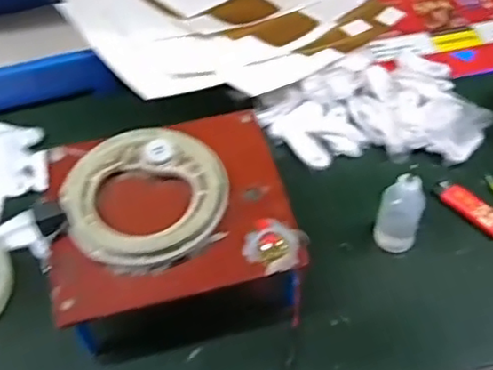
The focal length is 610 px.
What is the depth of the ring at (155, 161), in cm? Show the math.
Edges: (58, 197), (229, 197)
Actual size ≈ 14.4 cm
Apparent size = 229 - 58 = 171 px
Distance = focal length · actual size / apparent size = 610 · 14.4 / 171 = 51.4 cm
